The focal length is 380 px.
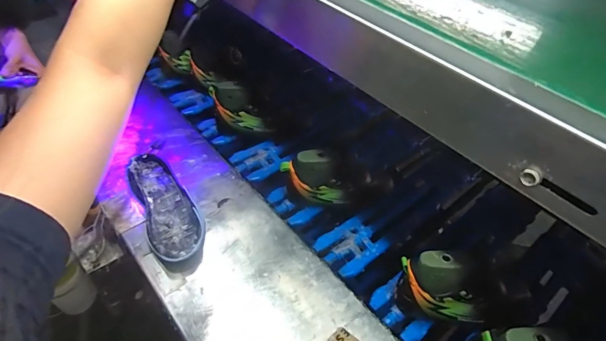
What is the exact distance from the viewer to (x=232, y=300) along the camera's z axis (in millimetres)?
578

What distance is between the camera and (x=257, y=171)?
2.732 ft

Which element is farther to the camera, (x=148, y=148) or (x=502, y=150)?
(x=148, y=148)

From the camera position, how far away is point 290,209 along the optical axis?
29.64 inches

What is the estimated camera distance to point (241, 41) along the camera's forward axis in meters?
1.034

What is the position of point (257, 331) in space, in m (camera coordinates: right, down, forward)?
(-0.067, 0.235, 0.551)

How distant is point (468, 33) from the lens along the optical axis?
0.404 metres

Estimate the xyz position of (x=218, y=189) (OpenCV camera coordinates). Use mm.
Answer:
(-164, 37, 735)

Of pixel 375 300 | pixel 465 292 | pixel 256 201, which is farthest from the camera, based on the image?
pixel 256 201

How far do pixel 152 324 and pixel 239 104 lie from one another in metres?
0.492

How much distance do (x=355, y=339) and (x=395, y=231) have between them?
0.259 metres

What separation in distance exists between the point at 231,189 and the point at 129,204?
18.4 centimetres

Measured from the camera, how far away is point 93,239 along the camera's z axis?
69.8cm

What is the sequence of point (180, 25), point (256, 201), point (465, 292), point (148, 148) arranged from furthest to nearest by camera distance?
point (180, 25)
point (148, 148)
point (256, 201)
point (465, 292)

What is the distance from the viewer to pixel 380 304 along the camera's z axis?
63.9cm

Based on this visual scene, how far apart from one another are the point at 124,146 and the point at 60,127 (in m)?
0.573

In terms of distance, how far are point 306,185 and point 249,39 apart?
52.5 cm

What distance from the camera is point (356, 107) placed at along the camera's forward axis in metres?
1.000

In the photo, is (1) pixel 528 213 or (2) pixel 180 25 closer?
(1) pixel 528 213

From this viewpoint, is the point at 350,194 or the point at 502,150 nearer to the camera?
the point at 502,150

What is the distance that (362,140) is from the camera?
0.937 m

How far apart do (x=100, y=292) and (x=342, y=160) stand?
53.8 centimetres

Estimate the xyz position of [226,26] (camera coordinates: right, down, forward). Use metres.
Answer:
(-0.201, -0.377, 0.987)
